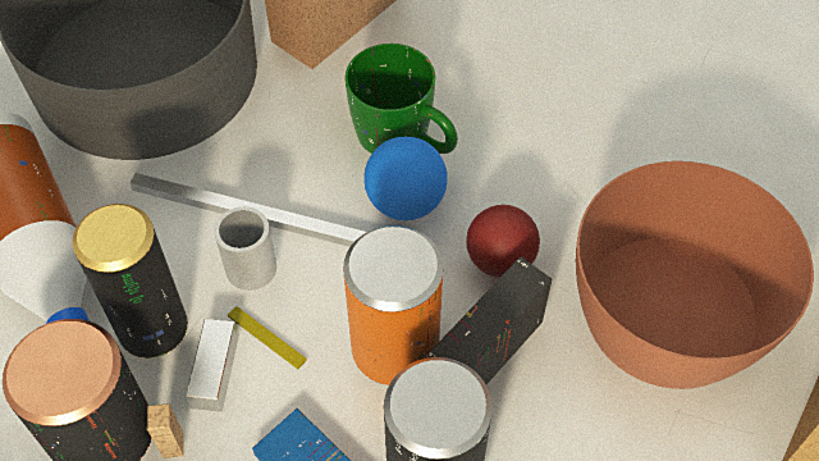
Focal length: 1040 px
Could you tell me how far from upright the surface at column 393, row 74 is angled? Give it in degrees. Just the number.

5

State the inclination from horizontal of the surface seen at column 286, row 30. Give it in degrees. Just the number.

90

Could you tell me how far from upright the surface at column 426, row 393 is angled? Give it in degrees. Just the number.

90

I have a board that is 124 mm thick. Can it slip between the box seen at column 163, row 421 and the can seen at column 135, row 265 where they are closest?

no

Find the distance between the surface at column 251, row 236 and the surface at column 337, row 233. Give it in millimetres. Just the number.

68

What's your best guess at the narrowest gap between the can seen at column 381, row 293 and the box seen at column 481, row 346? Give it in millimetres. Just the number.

9

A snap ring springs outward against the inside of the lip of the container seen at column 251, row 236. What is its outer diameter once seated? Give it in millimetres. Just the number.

34

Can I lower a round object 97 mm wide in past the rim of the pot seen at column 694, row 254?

yes

